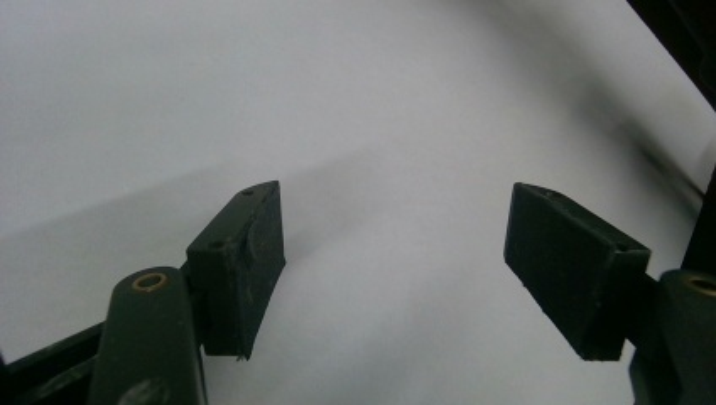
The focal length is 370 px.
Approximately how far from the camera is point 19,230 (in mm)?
103

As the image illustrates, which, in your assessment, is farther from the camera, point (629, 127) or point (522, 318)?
point (629, 127)

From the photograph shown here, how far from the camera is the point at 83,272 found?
0.347ft

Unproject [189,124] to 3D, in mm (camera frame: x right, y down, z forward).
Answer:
(-63, -29, 138)

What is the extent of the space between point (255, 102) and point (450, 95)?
4.65 inches

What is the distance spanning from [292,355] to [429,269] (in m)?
0.07

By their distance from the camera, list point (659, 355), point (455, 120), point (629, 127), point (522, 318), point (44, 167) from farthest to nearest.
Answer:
1. point (629, 127)
2. point (455, 120)
3. point (522, 318)
4. point (44, 167)
5. point (659, 355)

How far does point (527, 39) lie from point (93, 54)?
29.3 centimetres

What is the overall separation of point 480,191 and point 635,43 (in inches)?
14.47

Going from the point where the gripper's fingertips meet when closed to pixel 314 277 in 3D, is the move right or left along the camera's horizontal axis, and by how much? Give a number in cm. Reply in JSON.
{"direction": "left", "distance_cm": 2.6}

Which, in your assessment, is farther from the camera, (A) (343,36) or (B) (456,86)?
(B) (456,86)

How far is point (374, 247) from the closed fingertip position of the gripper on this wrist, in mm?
43

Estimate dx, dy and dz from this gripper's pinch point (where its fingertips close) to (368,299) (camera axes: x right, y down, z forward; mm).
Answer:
(-6, 32, 31)

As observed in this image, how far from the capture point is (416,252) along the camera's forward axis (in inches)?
6.39

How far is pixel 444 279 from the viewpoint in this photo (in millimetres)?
164

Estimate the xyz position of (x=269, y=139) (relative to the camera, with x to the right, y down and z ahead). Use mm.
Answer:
(-36, -26, 151)

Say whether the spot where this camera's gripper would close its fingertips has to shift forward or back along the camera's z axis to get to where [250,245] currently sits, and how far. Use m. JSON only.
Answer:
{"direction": "back", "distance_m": 0.036}

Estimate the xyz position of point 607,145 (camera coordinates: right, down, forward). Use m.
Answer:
(0.196, -0.044, 0.284)

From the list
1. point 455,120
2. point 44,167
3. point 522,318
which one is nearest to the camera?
point 44,167

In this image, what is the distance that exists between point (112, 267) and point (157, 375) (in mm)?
81

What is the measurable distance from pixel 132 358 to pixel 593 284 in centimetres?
8.2

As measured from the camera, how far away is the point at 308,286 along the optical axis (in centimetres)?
13.4

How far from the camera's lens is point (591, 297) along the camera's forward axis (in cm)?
7.4

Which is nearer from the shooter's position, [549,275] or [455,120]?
[549,275]

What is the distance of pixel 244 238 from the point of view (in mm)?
72

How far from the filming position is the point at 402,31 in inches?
8.68

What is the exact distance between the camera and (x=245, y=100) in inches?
6.00
